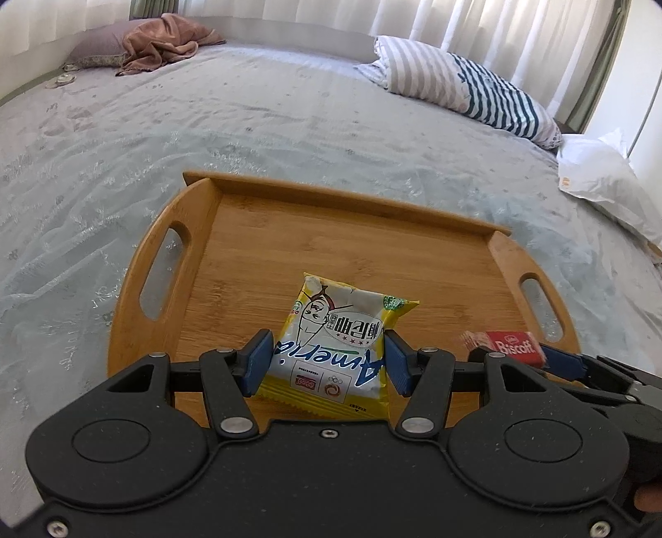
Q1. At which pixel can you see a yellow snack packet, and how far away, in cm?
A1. <331, 348>, 14.6 cm

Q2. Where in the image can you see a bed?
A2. <290, 137>

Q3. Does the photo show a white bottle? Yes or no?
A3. no

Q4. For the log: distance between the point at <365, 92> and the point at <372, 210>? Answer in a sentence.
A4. Measured in 3D, the distance from the point at <365, 92> to the point at <372, 210> is 64.3 cm.

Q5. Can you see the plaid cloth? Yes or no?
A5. no

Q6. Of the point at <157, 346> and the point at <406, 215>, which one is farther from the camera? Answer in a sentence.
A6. When the point at <406, 215> and the point at <157, 346> are compared by camera distance, the farther is the point at <406, 215>.

